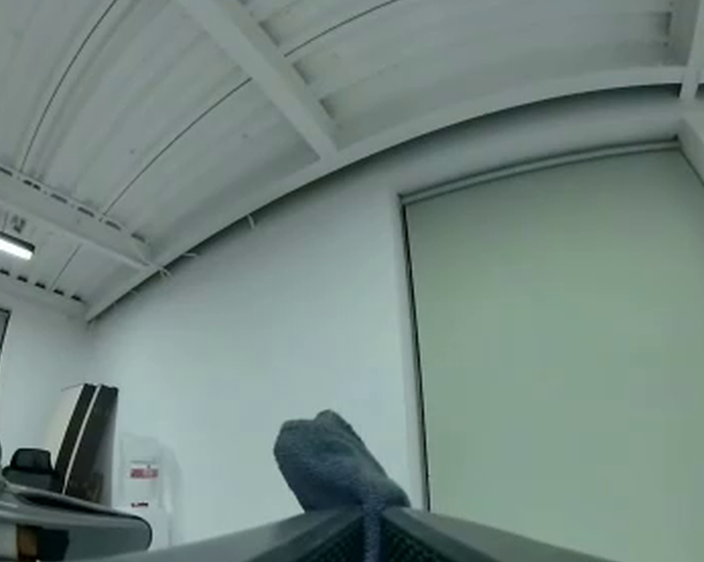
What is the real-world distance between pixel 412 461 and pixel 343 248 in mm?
1014

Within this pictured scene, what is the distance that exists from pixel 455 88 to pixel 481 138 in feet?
0.904

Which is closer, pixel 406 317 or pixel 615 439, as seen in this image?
pixel 615 439

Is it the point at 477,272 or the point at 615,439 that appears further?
the point at 477,272

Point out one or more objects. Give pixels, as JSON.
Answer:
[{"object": "cloth", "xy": [335, 465]}]

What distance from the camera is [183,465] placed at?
144.1 centimetres

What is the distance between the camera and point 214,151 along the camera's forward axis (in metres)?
1.709

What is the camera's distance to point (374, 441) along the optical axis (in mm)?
1010

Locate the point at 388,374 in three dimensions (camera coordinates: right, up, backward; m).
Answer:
(0.138, -0.351, -1.109)

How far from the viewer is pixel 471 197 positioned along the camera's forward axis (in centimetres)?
147.0

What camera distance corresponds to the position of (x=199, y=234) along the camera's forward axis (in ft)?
6.748

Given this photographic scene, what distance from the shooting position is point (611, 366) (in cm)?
84.3

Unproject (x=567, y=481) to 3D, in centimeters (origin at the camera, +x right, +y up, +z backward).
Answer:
(74.4, -65.1, -73.5)

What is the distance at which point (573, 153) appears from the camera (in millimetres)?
1301

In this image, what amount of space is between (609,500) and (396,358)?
3.105 ft

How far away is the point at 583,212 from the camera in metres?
1.161

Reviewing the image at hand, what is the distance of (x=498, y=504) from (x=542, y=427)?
32.9 centimetres

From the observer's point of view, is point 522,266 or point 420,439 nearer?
point 420,439
